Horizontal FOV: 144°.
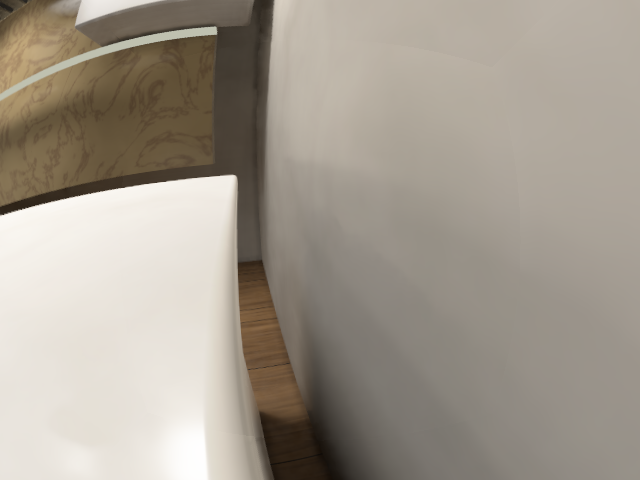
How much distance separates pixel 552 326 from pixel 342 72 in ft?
1.209

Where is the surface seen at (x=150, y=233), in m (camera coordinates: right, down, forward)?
(-0.153, -0.006, 0.196)

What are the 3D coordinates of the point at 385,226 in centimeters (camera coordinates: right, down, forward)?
(6.8, -1.4, 26.0)

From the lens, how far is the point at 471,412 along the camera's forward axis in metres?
0.143

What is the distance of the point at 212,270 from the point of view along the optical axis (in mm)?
138

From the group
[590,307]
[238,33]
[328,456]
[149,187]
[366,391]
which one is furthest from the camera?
[238,33]

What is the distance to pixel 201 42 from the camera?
3.833 feet

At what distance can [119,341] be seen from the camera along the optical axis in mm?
75

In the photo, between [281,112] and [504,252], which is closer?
[504,252]

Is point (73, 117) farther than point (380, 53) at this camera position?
Yes

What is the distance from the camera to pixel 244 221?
2149 millimetres

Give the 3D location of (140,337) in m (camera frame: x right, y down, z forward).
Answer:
(-0.073, 0.039, 0.080)

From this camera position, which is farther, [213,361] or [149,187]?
[149,187]

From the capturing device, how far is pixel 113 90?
1.077 m

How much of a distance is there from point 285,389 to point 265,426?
218 millimetres

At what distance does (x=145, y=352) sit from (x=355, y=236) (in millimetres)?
287

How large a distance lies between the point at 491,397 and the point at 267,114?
1.322m

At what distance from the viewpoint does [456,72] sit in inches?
5.29

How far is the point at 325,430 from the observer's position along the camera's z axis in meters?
0.625

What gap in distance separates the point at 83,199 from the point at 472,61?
72.5cm

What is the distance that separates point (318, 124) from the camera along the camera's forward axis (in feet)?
1.413

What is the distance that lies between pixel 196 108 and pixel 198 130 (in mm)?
147

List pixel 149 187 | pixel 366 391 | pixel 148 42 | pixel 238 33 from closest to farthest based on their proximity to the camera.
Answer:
pixel 366 391, pixel 149 187, pixel 148 42, pixel 238 33
